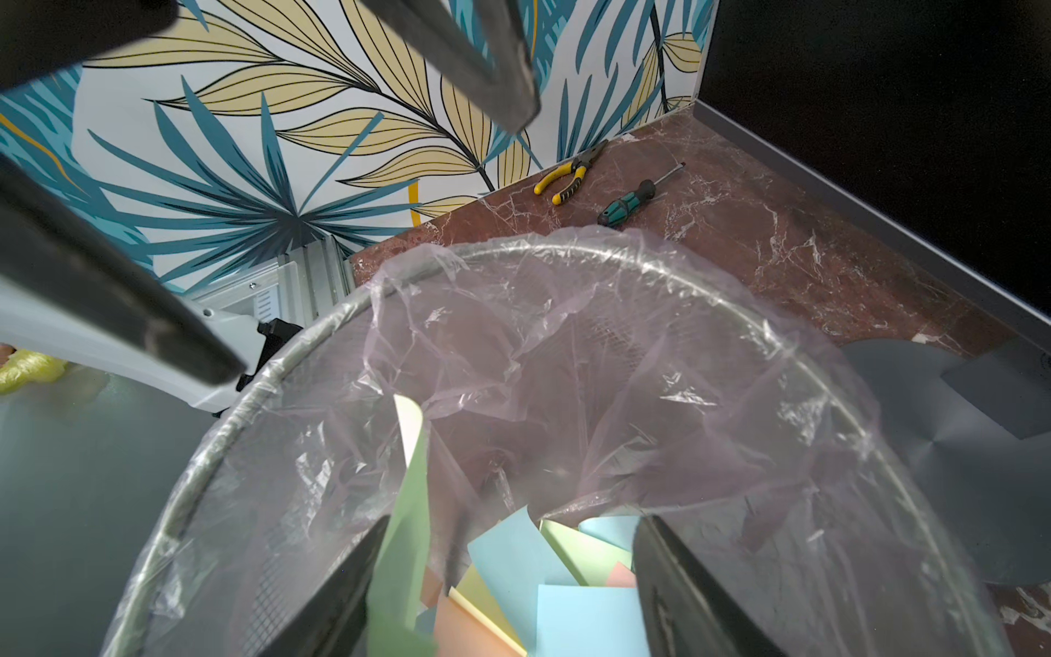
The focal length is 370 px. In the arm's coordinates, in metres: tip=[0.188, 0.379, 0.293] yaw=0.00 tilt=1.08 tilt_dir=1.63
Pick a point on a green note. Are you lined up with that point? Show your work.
Green note: pixel (403, 540)
Spot straight below the gripper: (549, 575)
Offset right in the image: about -0.027 m
Offset up in the image: about -0.003 m
Image right, in the arm's axes = (cos(yaw), sin(yaw)) = (cos(0.00), sin(0.00)) = (1.000, 0.000)
Image up, in the arm's axes = (-sin(yaw), cos(yaw)) = (0.000, 1.000)
Move = offset right * image right + offset up * image up = -0.027 * (1.000, 0.000) + (-0.003) * (0.000, 1.000) = (-0.027, -0.003) m
Target = tip + move = (0.188, 0.379) + (-0.027, -0.003) = (0.161, 0.376) m
Distance to move = sqrt((-0.027)^2 + (-0.003)^2) = 0.027 m
Lined up (within 0.02 m)? 0.027 >= 0.02, so no
